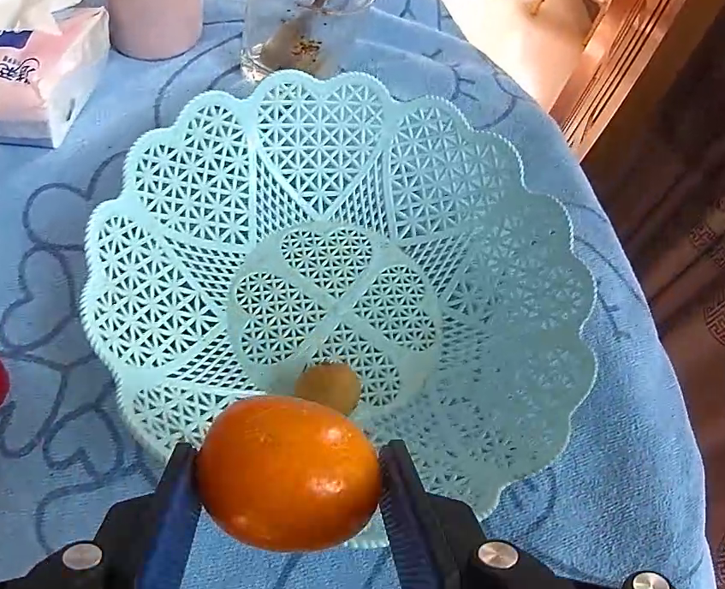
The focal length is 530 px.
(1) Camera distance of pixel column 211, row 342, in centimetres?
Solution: Along the camera's viewing axis, pixel column 211, row 342 is 22.7 cm out.
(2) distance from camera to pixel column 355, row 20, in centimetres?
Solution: In camera coordinates, pixel column 355, row 20 has a depth of 27.4 cm.
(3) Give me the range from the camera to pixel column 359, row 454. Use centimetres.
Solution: Pixel column 359, row 454 has a depth from the camera of 10.8 cm.
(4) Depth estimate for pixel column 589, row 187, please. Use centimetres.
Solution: Pixel column 589, row 187 has a depth from the camera of 31.1 cm.
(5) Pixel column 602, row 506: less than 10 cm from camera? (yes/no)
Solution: No.
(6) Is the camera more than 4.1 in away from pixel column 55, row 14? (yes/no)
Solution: Yes.
